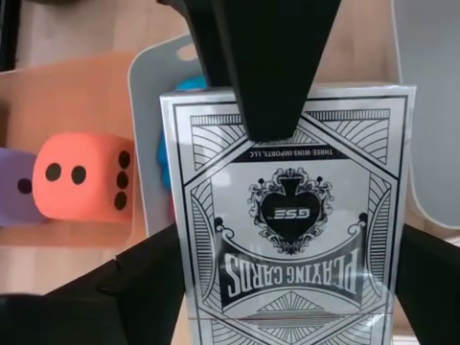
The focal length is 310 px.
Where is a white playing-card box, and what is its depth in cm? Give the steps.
Position in the image: (289, 204)
Opposite edges: (176, 215), (402, 215)
Size in pixels = 402 − 176 = 226 px
True size ≈ 6.4 cm
Distance = focal length × true size / size in pixels = 310 × 6.4 / 226 = 8.8 cm
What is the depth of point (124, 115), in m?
0.360
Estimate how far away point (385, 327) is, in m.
0.097
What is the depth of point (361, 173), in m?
0.083
